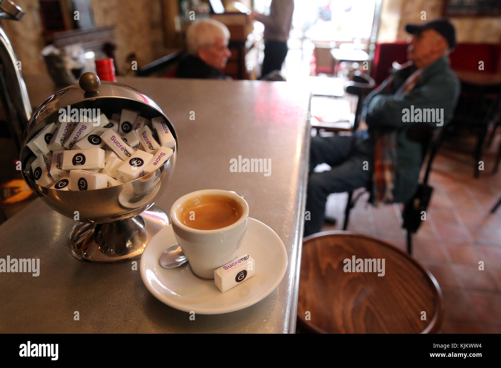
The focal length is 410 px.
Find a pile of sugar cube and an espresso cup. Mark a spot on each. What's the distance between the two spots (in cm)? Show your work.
Pile of sugar cube: pixel (100, 151), depth ≈ 35.9 cm
Espresso cup: pixel (209, 228), depth ≈ 35.6 cm
Offset in the image plane ≈ 11.9 cm
Depth offset = 35.9 - 35.6 = 0.3 cm
Distance = sqrt(offset in the image plane^2 + depth offset^2) = sqrt(11.9^2 + 0.3^2) = 11.9 cm
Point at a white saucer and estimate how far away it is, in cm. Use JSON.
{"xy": [207, 290], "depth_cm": 34.8}
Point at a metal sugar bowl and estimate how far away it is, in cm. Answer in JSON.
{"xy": [110, 204], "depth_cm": 35.3}
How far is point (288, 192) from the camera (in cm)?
49.5
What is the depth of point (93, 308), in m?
0.346
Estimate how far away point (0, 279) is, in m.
0.376
